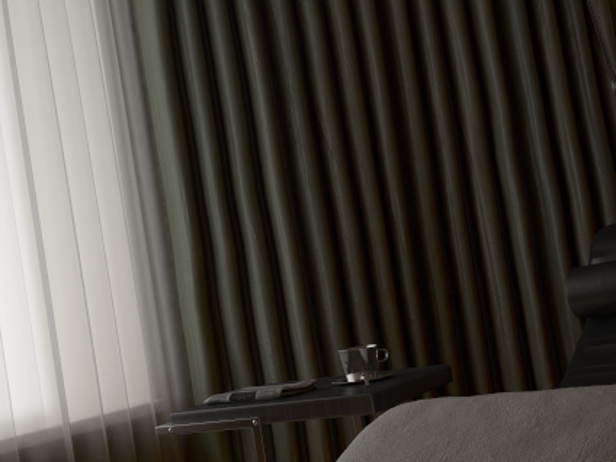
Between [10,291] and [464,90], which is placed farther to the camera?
[464,90]

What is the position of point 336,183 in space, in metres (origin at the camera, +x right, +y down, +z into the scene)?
(0.09, -0.15, 4.00)

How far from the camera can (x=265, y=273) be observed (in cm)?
392

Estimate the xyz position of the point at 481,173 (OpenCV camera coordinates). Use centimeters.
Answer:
(55, -18, 413)

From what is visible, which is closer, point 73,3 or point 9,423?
point 9,423

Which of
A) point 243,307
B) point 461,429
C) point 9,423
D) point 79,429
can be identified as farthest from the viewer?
point 243,307

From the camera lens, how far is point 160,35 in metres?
3.92

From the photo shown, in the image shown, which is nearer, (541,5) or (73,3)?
(73,3)

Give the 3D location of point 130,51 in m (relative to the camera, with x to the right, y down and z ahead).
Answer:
(-0.56, -0.56, 3.97)

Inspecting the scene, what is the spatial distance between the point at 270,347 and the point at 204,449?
381 mm

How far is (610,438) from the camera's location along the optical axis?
209 centimetres

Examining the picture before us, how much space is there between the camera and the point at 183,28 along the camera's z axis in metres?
3.94

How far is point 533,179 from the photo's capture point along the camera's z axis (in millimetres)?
4162

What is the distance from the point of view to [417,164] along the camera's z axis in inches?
161

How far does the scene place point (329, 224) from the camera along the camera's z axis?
399 centimetres

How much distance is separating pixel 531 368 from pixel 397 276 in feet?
1.73

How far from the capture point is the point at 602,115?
13.7 ft

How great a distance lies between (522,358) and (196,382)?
3.40 ft

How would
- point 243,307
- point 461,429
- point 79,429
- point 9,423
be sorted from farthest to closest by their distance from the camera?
point 243,307
point 79,429
point 9,423
point 461,429

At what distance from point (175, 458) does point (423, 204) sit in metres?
1.11

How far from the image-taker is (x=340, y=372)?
3.94 m

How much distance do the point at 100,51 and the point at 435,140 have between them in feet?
3.61

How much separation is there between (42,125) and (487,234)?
57.1 inches
